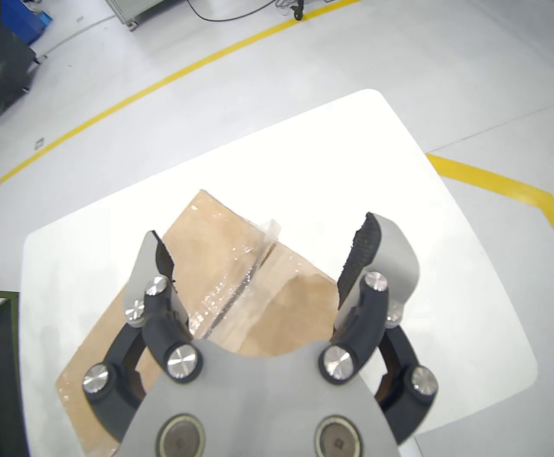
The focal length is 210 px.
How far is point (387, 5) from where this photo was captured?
134.9cm

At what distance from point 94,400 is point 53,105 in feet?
10.521

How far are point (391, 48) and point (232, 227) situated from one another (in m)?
1.704

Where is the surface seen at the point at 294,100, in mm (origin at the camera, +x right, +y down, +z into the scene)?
(167, -744, 1261)

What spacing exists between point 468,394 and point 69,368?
54.1 cm

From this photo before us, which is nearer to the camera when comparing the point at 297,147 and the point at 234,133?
the point at 297,147

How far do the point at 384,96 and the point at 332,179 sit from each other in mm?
1110

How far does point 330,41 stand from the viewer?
4.437ft

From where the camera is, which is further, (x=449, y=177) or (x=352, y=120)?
(x=449, y=177)

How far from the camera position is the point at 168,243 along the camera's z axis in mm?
247

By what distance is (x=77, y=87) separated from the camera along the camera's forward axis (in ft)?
6.479

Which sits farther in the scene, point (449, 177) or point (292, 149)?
point (449, 177)

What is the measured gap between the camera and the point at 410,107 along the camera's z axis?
106.9cm

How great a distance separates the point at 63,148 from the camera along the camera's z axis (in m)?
1.669

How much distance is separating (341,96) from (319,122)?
97.6 cm

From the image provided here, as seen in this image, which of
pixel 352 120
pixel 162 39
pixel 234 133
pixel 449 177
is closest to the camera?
pixel 352 120

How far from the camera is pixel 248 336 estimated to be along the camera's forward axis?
20.3 centimetres

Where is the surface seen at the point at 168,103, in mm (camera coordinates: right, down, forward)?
(-748, -876, 1520)

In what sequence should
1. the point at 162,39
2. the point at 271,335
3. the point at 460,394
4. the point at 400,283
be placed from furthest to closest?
the point at 162,39 > the point at 460,394 > the point at 271,335 > the point at 400,283

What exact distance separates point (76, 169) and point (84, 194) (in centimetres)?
28.5

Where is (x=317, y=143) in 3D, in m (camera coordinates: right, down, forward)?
(0.104, -0.160, 0.427)

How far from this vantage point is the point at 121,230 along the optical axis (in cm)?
46.7

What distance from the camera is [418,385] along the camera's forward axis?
6.1cm
